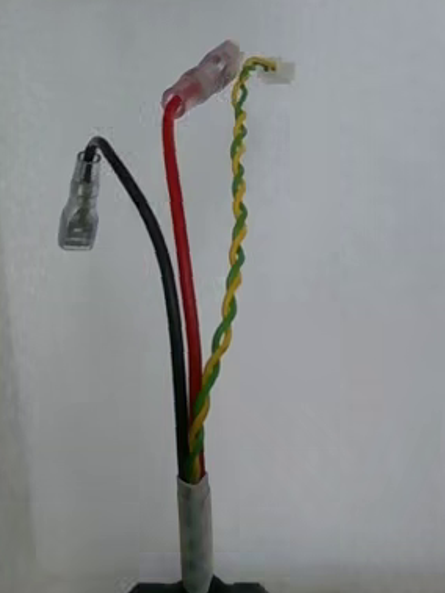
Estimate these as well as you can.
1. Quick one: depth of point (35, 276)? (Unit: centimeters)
That's 18.6 cm.
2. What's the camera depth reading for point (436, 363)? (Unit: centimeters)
Roughly 18.8 cm.
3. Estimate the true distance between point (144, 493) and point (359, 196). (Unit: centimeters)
I'd say 11.4 cm.
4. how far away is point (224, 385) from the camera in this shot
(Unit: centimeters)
19.0 cm or so.
